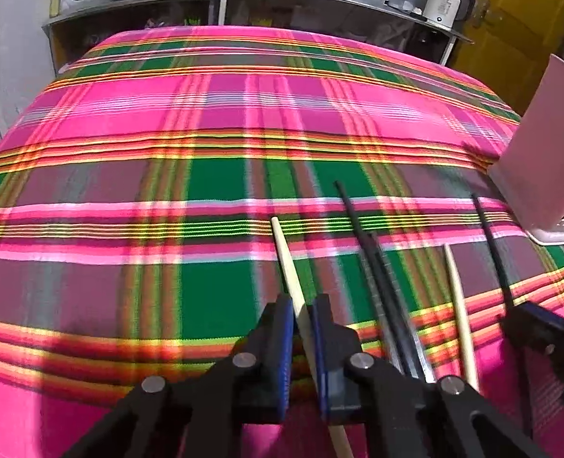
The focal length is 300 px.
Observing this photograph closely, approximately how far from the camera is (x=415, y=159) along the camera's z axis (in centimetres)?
21.5

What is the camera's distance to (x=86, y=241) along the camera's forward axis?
13.3 cm

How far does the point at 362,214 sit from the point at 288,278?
6.3cm

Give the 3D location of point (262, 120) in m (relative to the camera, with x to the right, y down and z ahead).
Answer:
(-0.016, -0.083, 0.214)

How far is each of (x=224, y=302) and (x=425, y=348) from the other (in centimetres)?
9.8

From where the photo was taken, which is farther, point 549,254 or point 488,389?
point 549,254

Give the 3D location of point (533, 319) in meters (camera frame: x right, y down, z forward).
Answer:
(0.135, 0.050, 0.110)

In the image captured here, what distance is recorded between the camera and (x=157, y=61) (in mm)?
277

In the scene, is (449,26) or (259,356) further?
(449,26)

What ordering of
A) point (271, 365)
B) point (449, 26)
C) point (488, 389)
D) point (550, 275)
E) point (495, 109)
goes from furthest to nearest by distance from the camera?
point (449, 26) > point (495, 109) > point (550, 275) > point (488, 389) > point (271, 365)

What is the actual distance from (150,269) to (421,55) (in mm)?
1679

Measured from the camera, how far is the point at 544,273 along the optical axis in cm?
15.9

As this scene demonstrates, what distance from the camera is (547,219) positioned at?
169 mm

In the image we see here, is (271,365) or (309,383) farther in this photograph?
(309,383)

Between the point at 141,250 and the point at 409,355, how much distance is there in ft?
0.454

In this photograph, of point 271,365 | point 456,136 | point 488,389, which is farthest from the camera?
point 456,136

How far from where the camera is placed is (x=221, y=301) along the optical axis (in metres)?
0.127

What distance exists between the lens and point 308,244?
0.496 feet

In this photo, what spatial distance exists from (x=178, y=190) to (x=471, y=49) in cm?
162.4

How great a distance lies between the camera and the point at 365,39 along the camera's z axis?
126.8 cm

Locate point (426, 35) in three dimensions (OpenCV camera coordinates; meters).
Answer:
(0.738, -1.029, 1.163)

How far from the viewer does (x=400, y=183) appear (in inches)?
7.55

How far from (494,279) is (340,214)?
0.111m
